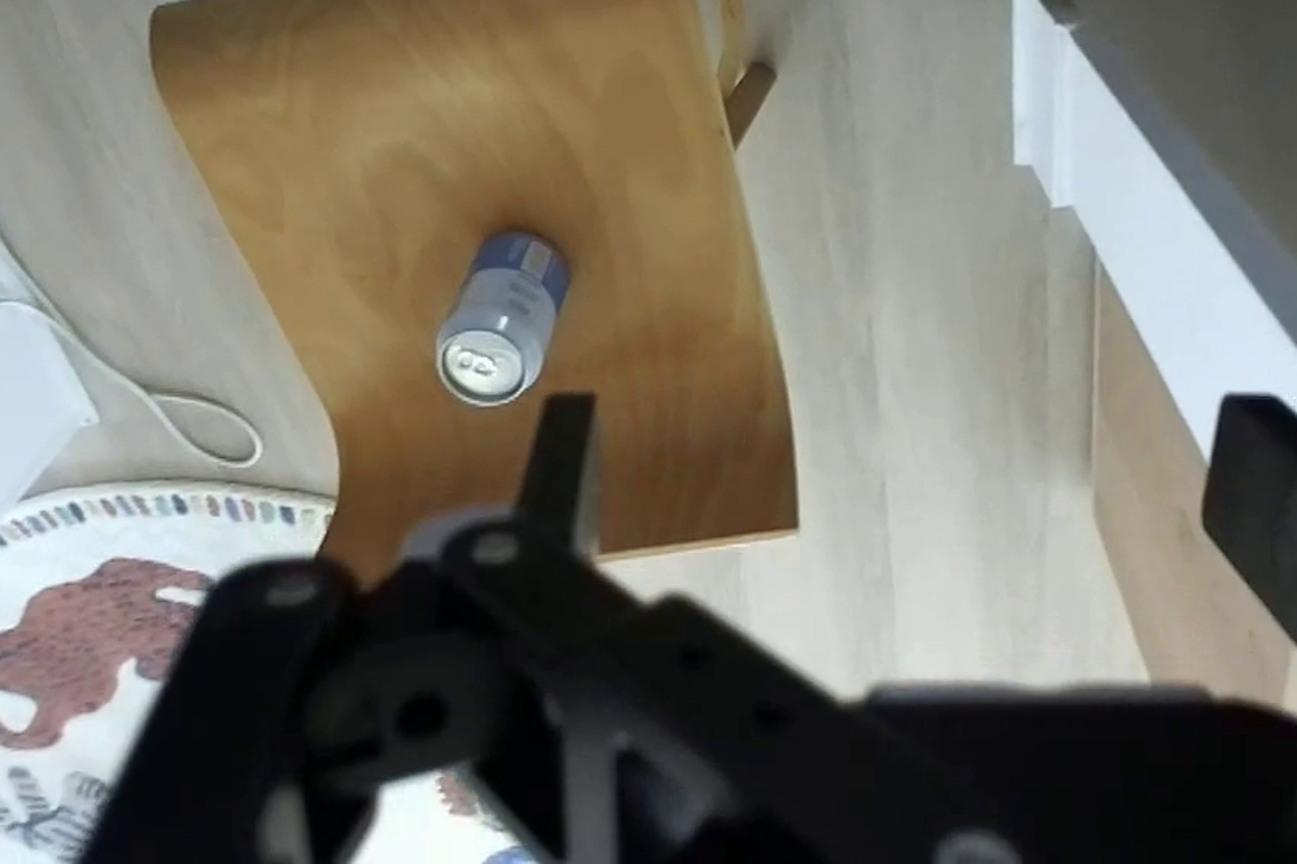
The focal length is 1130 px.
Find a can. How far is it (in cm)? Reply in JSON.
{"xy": [494, 339], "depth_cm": 70.7}
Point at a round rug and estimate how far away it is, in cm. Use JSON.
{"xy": [5, 703], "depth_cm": 170.8}
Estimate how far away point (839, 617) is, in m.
1.889
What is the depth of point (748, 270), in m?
0.803
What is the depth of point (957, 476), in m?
1.725
